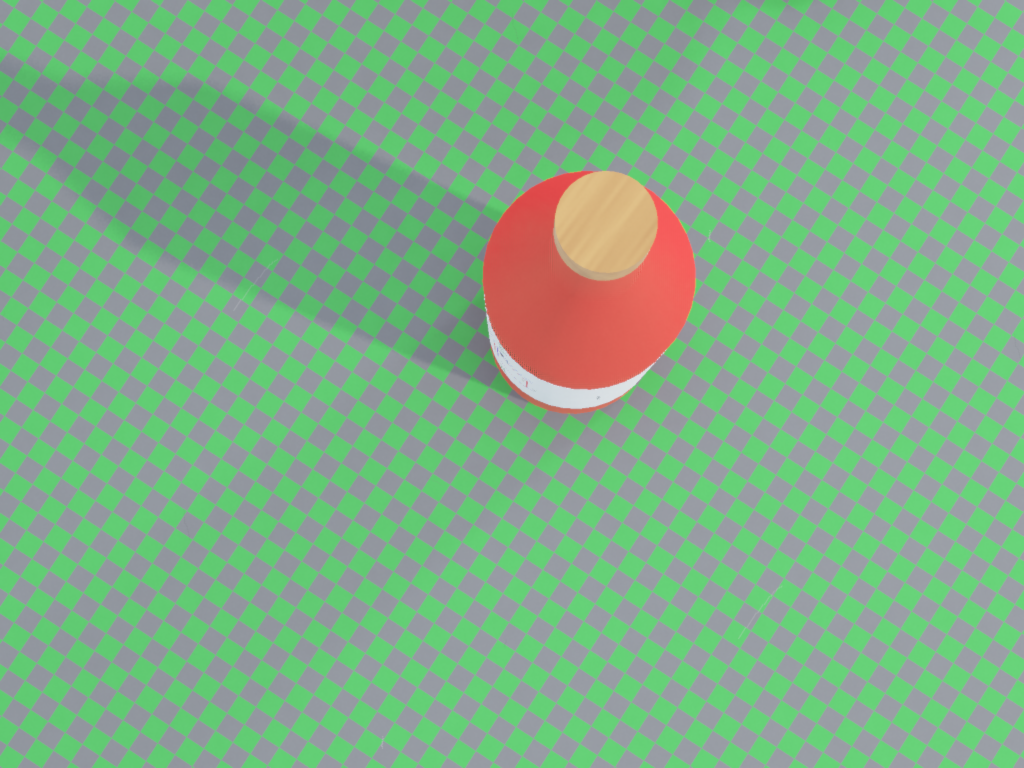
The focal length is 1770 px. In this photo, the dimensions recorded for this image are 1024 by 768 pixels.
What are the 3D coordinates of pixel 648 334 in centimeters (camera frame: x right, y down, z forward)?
(4.7, -1.7, 60.9)

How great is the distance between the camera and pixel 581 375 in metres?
0.622

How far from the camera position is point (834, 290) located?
81.6cm

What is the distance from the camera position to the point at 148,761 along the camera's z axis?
80.0 cm

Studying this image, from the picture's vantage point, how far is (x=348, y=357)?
0.814 meters

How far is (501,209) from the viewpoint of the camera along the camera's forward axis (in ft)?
2.687

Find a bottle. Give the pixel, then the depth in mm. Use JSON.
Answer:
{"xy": [585, 289], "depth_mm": 554}

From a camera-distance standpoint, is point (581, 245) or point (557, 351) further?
point (557, 351)

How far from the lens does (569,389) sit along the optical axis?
665mm

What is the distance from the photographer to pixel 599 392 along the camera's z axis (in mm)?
683

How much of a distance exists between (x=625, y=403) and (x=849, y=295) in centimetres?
11.5

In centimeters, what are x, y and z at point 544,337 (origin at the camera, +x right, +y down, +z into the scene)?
(1.1, -1.6, 60.7)

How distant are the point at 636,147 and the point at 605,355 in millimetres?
236

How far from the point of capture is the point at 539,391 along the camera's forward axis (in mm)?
720

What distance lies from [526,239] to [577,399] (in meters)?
0.132

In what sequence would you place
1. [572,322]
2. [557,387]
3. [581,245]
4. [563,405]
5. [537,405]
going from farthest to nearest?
1. [537,405]
2. [563,405]
3. [557,387]
4. [572,322]
5. [581,245]

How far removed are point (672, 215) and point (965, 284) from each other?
243mm

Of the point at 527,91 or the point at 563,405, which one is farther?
the point at 527,91
